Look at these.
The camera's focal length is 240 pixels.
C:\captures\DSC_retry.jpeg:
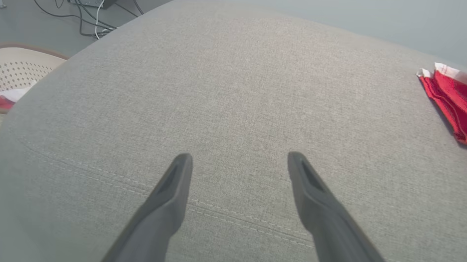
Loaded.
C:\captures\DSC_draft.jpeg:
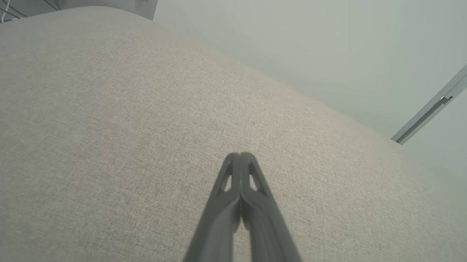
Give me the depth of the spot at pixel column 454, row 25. The range from the camera to the spot at pixel column 454, row 25 is 25.4 inches.
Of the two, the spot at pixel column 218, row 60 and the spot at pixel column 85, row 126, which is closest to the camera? Looking at the spot at pixel column 218, row 60 and the spot at pixel column 85, row 126, what sits nearer the lens is the spot at pixel column 85, row 126.
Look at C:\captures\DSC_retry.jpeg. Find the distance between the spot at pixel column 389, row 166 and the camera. Judging by eye, the spot at pixel column 389, row 166 is 8.7 inches from the camera.
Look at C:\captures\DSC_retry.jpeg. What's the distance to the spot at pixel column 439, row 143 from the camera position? The camera is separated from the spot at pixel column 439, row 143 by 9.7 inches.
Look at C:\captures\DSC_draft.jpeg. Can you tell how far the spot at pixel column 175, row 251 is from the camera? From where the picture was taken, the spot at pixel column 175, row 251 is about 7.0 inches away.
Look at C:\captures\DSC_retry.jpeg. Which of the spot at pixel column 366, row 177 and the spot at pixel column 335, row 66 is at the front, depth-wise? Comparing the spot at pixel column 366, row 177 and the spot at pixel column 335, row 66, the smaller distance from the camera belongs to the spot at pixel column 366, row 177.
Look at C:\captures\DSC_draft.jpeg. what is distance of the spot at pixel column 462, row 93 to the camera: The picture puts the spot at pixel column 462, row 93 at a depth of 29.7 inches.
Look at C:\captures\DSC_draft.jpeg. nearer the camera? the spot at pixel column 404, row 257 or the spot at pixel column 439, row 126 Of the spot at pixel column 404, row 257 and the spot at pixel column 439, row 126, the one in front from the camera's view is the spot at pixel column 404, row 257.
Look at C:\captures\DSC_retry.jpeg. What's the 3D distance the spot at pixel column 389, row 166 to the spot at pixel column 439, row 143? The direct distance between the spot at pixel column 389, row 166 and the spot at pixel column 439, row 143 works out to 3.2 inches.
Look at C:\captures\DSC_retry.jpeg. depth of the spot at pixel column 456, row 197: The spot at pixel column 456, row 197 lies at roughly 8.3 inches from the camera.
